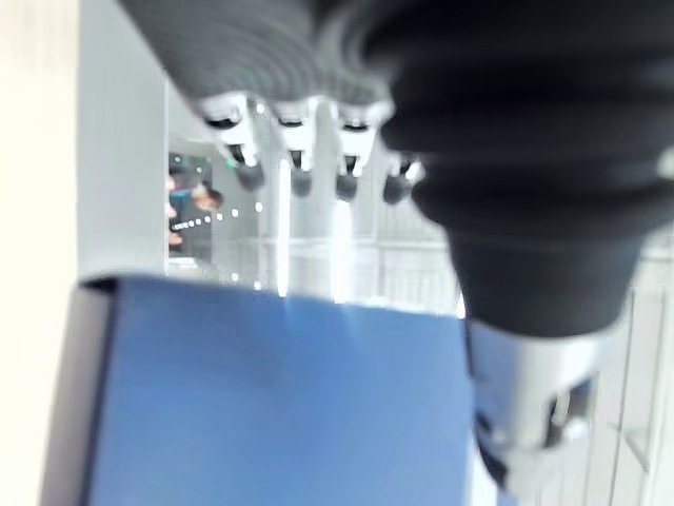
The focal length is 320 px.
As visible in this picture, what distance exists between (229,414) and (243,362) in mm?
20

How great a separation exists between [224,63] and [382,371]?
0.412 ft

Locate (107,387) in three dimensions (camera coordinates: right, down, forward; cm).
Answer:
(-7.9, 4.3, 10.6)

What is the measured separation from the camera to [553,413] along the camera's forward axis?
0.310ft

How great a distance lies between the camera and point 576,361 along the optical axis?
72mm

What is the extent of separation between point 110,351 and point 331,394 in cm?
8.2

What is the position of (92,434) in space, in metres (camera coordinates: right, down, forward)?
(-0.084, 0.058, 0.105)

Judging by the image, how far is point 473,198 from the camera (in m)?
0.059

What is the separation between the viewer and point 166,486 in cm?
11.2

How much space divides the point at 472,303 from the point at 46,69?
0.427 metres

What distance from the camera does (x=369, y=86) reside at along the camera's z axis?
0.064 meters

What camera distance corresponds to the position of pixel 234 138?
13.8 centimetres

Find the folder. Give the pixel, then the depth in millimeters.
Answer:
(263, 401), 125 millimeters

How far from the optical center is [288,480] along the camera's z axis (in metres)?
0.128

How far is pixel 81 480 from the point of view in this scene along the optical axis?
0.343 ft

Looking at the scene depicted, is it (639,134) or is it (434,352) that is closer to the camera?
(639,134)

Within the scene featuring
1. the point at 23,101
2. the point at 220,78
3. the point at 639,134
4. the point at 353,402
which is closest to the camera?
the point at 639,134

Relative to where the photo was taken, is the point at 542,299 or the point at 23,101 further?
the point at 23,101
